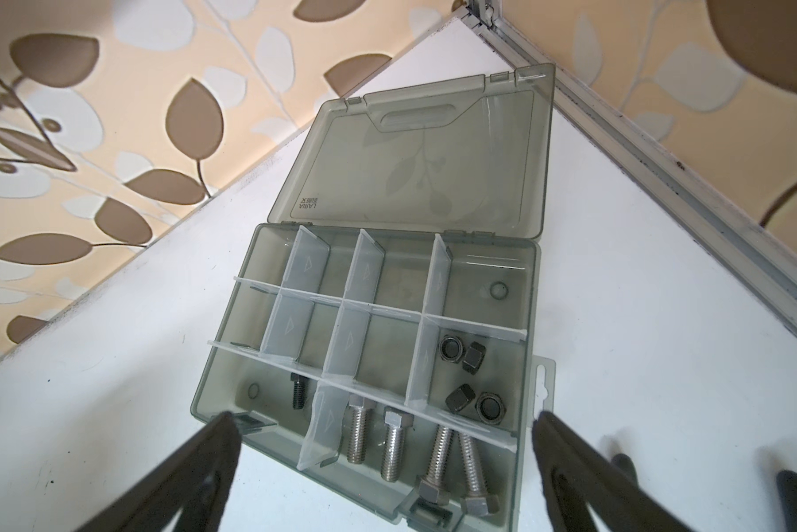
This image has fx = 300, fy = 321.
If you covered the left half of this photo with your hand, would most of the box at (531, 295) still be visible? yes
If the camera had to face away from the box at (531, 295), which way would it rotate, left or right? left
